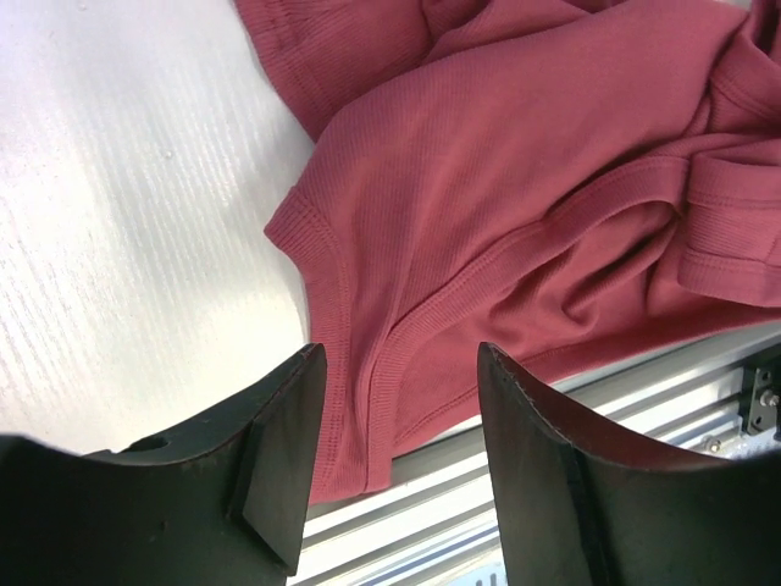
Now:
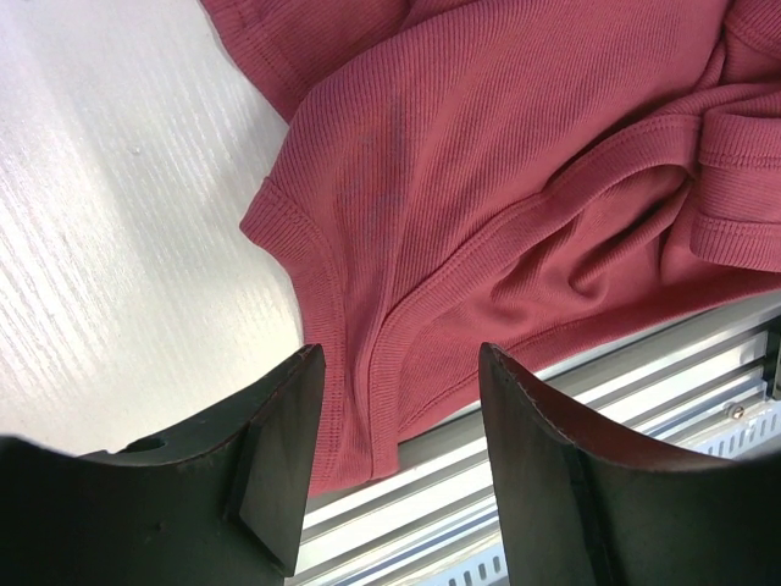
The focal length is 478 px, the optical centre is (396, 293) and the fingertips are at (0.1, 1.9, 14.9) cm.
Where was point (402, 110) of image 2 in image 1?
[423, 134]
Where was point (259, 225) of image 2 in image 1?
[284, 230]
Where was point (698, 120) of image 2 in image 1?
[687, 162]
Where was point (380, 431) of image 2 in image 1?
[376, 442]
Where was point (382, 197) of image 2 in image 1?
[398, 213]
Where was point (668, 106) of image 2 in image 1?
[660, 149]
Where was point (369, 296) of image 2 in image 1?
[376, 307]
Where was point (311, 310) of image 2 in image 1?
[321, 318]
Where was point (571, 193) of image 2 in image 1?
[570, 222]
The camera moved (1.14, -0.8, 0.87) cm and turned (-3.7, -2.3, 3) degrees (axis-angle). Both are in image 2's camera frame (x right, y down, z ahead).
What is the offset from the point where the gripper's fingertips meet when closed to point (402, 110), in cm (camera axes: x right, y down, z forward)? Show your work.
Same point in image 1: (423, 134)
Lens distortion: small
Without the rotation = (423, 134) rotated by (3.7, 2.3, -3) degrees = (434, 97)
Shift in x = 434 - 402 = 32 px
Pixels from centre = 434 - 396 = 38 px
Depth = (focal length * move right - pixels from centre * move ahead) / shift = (478 * 1.14 - 38 * 0.87) / 32 = (544.92 - 33.06) / 32 = 511.86 / 32 = 16.0 cm
Right of the camera = (x - centre x) * depth / focal length = (402 - 396) * 16.0 / 478 = 0.2 cm
Down from the camera = (y - centre y) * depth / focal length = (110 - 293) * 16.0 / 478 = -6.1 cm
From the fingertips = (right, down, depth) - fingertips = (0.2, -6.1, 16.0) - (0.1, 1.9, 14.9) = (0.1, -8.0, 1.1) cm
Would the fingertips close on that exact spot? no
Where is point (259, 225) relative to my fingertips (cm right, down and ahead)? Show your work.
Same point in image 1: (284, 230)
Lens distortion: small
Without the rotation = (284, 230) rotated by (3.7, 2.3, -3) degrees = (299, 204)
Shift in x = 299 - 259 = 40 px
Pixels from centre = 299 - 396 = -97 px
Depth = (focal length * move right - pixels from centre * move ahead) / shift = (478 * 1.14 - (-97) * 0.87) / 40 = (544.92 - (-84.39)) / 40 = 629.31 / 40 = 15.7 cm
Right of the camera = (x - centre x) * depth / focal length = (259 - 396) * 15.7 / 478 = -4.5 cm
Down from the camera = (y - centre y) * depth / focal length = (225 - 293) * 15.7 / 478 = -2.2 cm
From the fingertips = (right, down, depth) - fingertips = (-4.5, -2.2, 15.7) - (0.1, 1.9, 14.9) = (-4.6, -4.1, 0.8) cm
Would the fingertips close on that exact spot? no
